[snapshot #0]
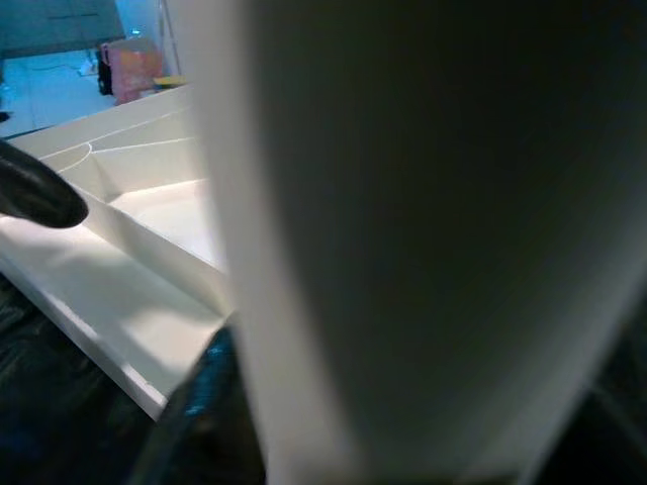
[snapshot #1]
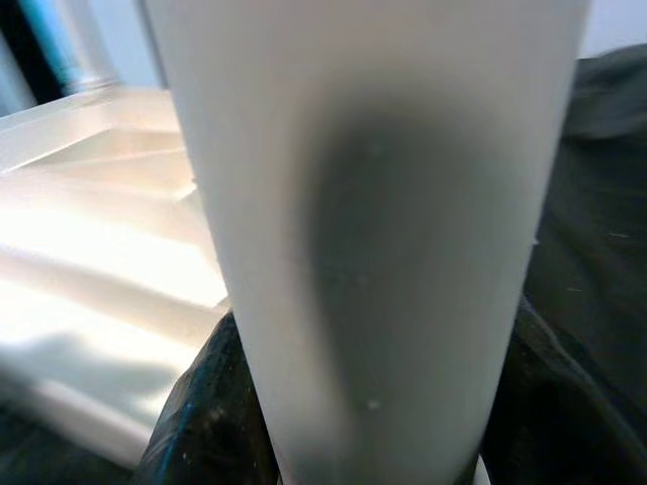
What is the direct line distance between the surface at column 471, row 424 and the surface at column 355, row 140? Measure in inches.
around 1.7 in
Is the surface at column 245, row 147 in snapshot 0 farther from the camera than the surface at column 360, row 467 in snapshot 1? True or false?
true
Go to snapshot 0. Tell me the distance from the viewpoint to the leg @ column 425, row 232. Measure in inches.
around 2.8 in
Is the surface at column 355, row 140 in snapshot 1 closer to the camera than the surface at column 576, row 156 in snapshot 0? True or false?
true
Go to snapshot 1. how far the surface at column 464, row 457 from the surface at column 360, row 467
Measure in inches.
around 0.6 in
